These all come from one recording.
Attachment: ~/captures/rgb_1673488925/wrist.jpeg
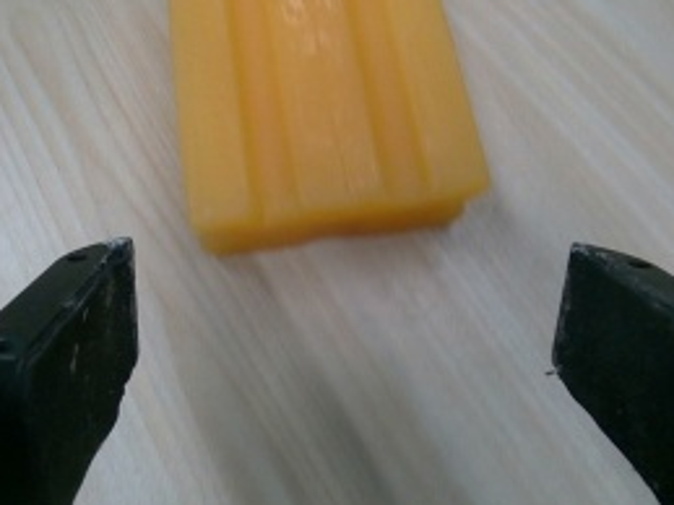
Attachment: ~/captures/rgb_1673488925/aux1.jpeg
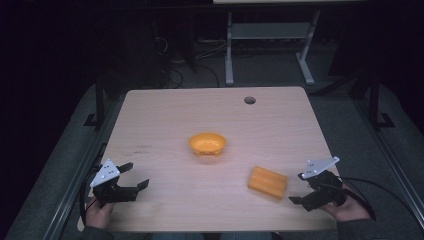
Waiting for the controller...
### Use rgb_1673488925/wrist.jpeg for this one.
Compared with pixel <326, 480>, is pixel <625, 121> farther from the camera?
Yep.

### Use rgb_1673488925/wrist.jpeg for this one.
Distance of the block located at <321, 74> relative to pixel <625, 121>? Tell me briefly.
It's about 9.6 cm.

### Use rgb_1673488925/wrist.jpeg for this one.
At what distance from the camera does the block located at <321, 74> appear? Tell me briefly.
14.0 cm or so.

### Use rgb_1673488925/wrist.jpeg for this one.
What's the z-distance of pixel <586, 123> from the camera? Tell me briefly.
17.2 cm from the camera.

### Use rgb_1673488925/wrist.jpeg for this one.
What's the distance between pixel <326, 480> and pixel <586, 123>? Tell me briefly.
~12.6 cm

